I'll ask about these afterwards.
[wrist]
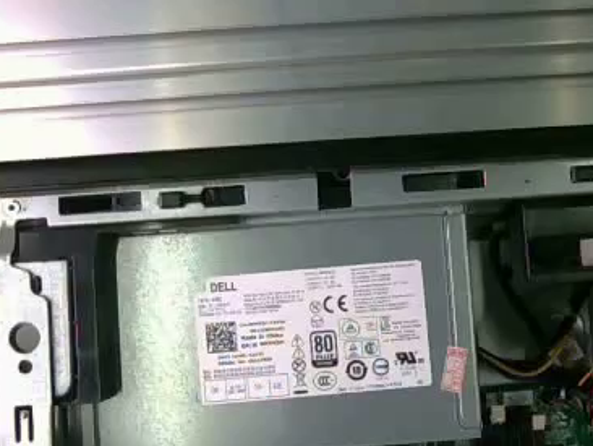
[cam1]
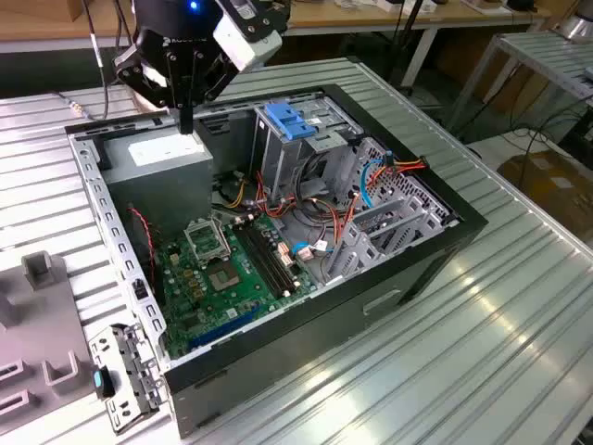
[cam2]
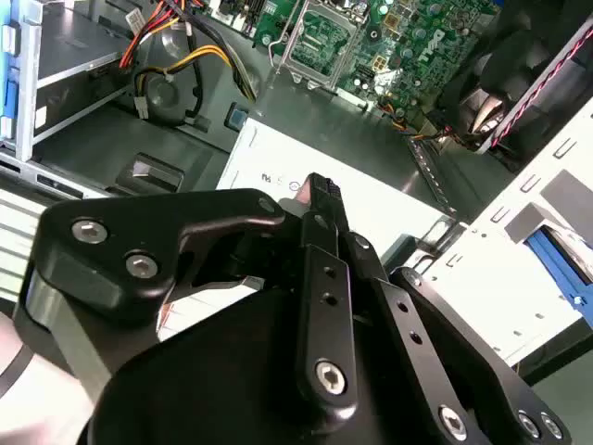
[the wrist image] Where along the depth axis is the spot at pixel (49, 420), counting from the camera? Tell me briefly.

20.2 cm from the camera.

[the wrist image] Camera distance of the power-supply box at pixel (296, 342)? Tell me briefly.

21.5 cm, roughly.

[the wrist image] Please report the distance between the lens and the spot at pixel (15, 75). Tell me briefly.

It's about 39.7 cm away.

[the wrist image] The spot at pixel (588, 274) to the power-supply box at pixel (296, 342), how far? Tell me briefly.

I get 10.3 cm.

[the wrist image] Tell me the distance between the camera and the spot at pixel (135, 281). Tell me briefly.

Roughly 21.9 cm from the viewpoint.

